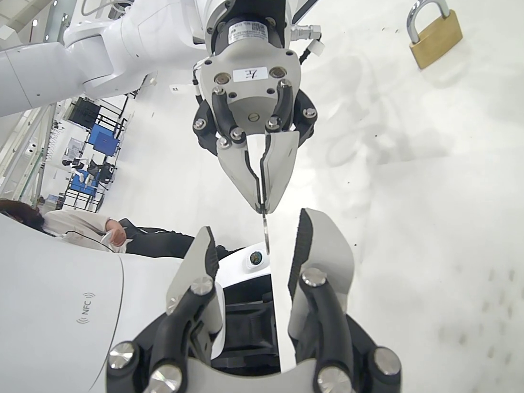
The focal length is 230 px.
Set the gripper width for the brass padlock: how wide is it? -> 4.3cm
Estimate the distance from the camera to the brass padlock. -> 20.7cm
